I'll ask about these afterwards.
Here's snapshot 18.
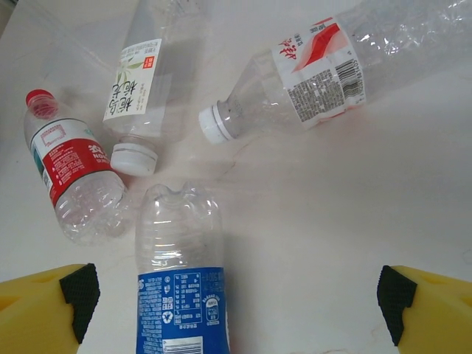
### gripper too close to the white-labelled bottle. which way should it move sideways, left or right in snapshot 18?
Left

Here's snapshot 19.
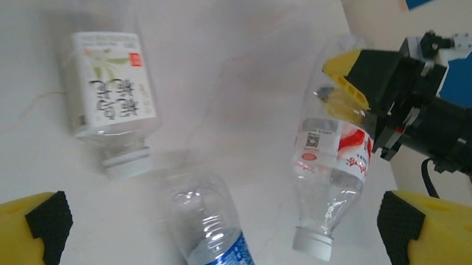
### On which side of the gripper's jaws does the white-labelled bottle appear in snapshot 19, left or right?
Left

